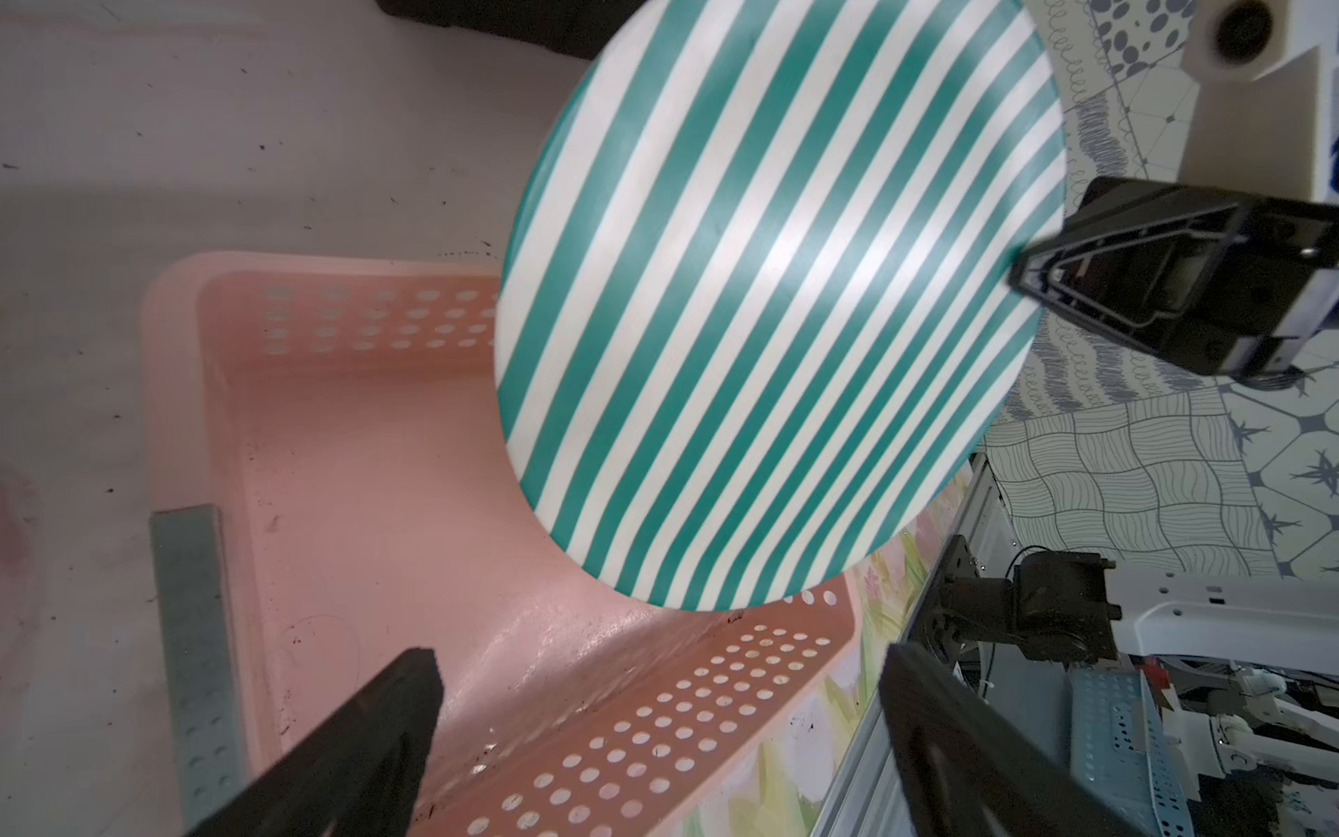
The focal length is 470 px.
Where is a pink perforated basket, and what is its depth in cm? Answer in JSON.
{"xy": [323, 402], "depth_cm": 20.4}
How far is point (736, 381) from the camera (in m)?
0.166
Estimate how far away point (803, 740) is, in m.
0.349
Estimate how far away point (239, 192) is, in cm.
20.1
